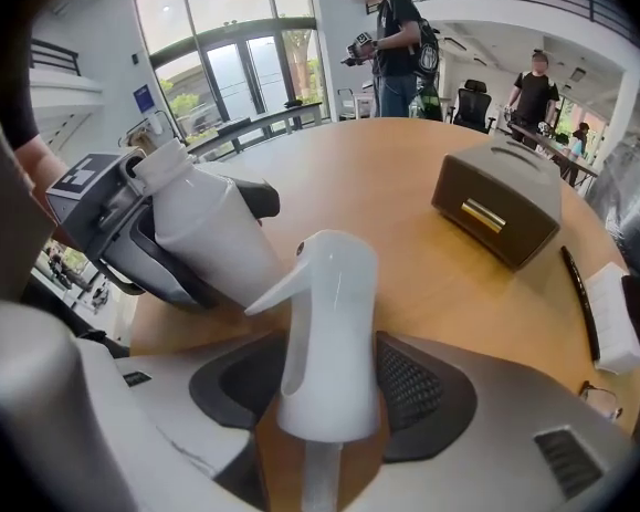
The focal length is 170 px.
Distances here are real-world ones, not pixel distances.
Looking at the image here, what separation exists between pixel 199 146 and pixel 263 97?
3837mm

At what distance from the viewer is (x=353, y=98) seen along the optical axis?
3523 mm

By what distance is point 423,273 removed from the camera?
144mm

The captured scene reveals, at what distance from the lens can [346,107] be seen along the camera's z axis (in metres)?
3.85

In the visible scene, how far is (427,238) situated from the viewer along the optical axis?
0.17 meters

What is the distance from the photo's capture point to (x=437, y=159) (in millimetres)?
274

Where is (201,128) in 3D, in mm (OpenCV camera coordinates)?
(-2917, -3005, 2954)

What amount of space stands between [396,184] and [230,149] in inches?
176.15

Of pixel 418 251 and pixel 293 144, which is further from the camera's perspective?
pixel 293 144

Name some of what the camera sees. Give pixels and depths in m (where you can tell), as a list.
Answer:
- tabletop (410, 286): 0.140 m
- bottle (206, 231)

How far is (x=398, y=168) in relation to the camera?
26.4cm

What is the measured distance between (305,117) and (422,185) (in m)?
5.27

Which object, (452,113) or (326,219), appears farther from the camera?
(452,113)

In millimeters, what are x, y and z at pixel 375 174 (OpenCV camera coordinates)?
(95, -143, 262)

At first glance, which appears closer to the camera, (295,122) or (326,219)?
(326,219)

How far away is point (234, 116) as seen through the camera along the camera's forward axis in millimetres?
3203

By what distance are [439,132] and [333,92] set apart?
17.402 ft

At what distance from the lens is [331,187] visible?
256 mm
